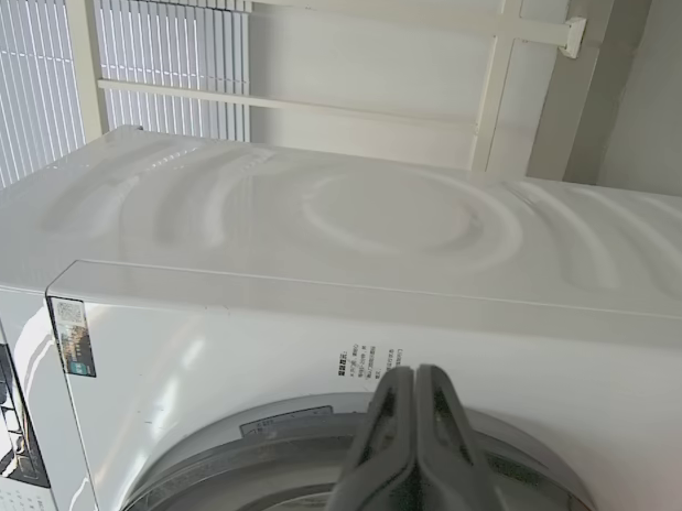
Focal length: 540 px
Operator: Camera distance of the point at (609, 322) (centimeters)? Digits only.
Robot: 40.6
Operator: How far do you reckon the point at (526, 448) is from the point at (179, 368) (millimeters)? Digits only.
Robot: 281
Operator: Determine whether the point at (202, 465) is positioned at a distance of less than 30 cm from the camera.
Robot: No.
